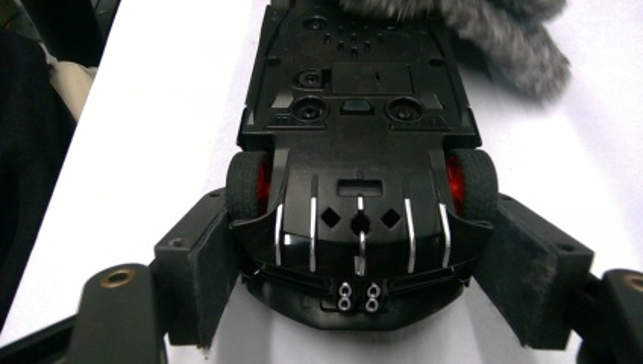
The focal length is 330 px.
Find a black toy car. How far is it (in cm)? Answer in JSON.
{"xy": [363, 182], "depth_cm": 7.7}
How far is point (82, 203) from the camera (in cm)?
11.6
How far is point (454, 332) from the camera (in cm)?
10.3
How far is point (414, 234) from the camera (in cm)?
7.0
